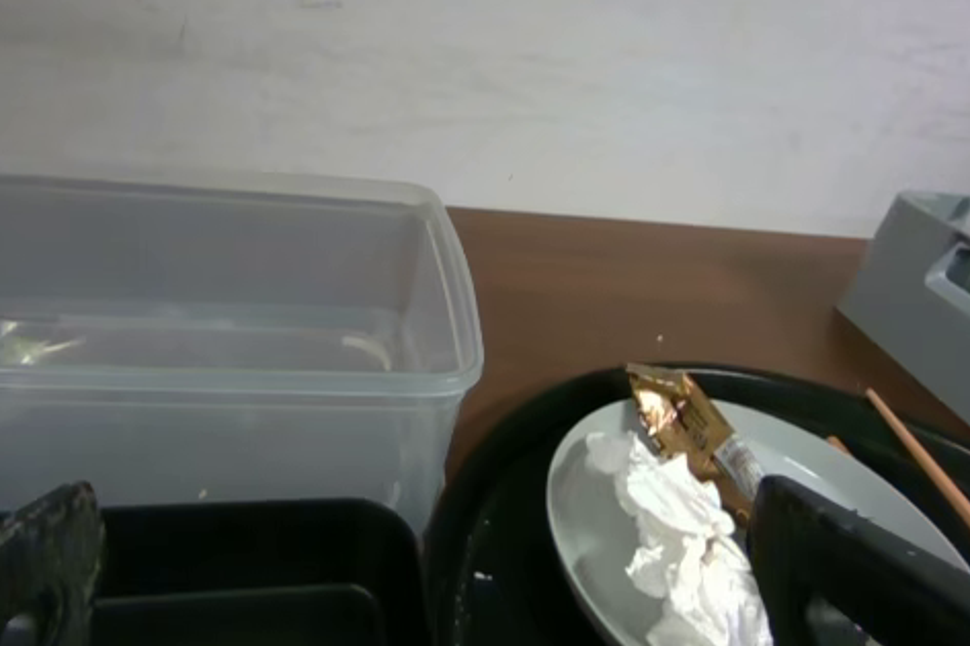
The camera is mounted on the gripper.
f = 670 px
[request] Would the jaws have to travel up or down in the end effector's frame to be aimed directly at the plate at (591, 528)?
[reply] down
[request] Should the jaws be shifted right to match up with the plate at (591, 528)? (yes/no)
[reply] yes
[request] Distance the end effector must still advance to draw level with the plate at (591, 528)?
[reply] 5.9 in
